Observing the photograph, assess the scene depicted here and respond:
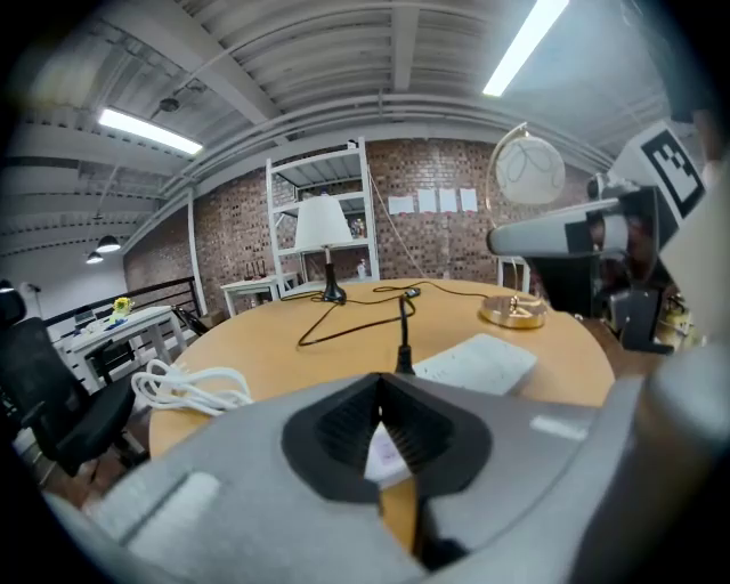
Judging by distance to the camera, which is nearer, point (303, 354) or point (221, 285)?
point (303, 354)

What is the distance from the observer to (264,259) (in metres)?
2.002

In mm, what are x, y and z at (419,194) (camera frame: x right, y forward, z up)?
(563, 1759, 1094)

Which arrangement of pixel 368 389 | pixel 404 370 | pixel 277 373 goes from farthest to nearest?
pixel 277 373
pixel 404 370
pixel 368 389

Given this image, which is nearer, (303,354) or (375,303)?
(303,354)

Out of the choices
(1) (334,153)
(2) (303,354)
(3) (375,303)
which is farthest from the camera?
(1) (334,153)

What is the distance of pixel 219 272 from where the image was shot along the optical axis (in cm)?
205.3

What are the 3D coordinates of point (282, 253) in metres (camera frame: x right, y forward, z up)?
(-0.781, 1.421, 0.331)

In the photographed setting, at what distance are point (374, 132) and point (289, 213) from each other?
4.544 feet

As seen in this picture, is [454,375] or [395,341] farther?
[395,341]

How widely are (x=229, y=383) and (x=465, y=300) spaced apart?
0.543m

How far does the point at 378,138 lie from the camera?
5.254 ft

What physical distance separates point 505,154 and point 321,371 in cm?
46.2

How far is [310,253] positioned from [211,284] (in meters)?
1.780

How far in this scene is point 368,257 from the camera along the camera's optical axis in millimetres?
1934

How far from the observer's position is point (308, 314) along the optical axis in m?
0.472

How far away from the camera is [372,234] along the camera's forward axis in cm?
134.4

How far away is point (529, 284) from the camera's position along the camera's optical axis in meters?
1.443

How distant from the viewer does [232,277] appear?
2.069 m

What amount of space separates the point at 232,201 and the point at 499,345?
2946mm

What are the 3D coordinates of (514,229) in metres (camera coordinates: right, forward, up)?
(0.100, 0.093, 0.042)

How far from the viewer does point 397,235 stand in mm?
1887

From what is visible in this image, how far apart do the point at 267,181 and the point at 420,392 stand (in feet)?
6.073
